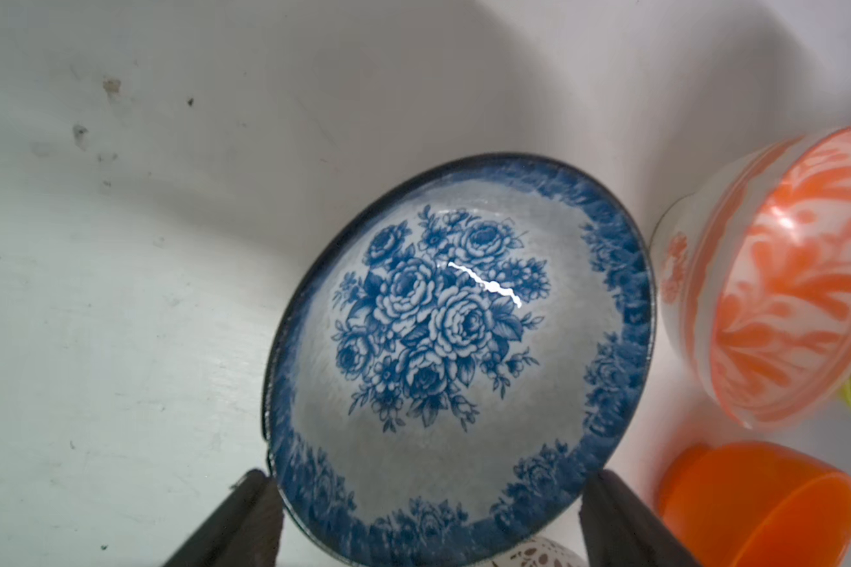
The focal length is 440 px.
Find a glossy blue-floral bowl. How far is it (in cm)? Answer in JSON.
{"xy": [462, 349], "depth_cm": 17.0}
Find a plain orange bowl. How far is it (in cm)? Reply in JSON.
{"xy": [760, 507], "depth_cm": 20.3}
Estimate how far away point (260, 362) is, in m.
0.154
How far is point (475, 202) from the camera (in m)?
0.141
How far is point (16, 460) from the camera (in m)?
0.134
